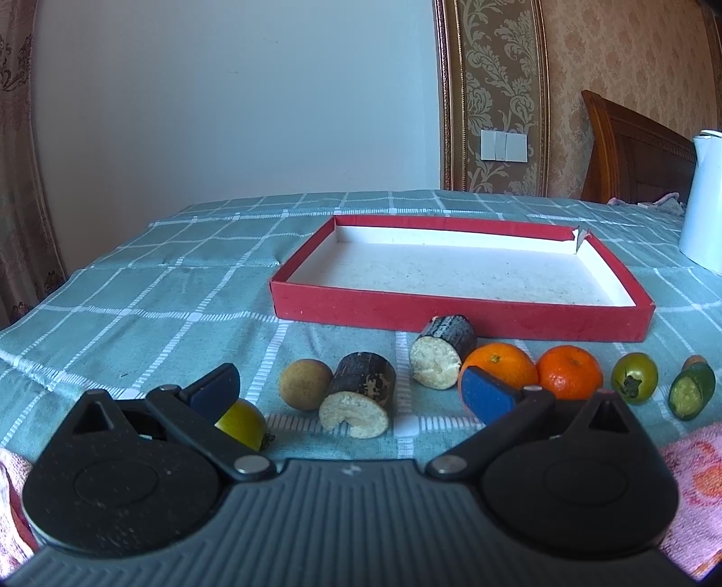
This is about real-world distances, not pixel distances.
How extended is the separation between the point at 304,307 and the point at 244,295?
8.4 centimetres

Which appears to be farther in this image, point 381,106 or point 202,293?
point 381,106

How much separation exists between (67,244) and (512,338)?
120.4cm

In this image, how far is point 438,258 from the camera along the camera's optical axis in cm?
35.4

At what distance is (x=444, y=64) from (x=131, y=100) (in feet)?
2.87

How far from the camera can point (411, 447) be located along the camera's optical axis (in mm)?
155

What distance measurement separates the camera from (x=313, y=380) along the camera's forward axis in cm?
17.2

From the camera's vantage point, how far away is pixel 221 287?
32.6 cm

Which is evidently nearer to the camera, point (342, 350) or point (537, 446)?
point (537, 446)

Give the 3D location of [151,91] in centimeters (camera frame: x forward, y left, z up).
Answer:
(70.1, 55.9, 54.5)

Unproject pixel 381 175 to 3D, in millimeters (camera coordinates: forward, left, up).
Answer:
(904, -86, 309)

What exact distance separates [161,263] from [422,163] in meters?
0.74

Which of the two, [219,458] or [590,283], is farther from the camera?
[590,283]

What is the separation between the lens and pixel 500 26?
2.285 ft

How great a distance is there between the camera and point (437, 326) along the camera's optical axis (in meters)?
0.20

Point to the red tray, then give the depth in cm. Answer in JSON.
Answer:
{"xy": [454, 308], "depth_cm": 21.9}

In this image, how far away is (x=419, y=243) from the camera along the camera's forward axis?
39.2 cm

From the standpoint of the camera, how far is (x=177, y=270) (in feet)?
1.21
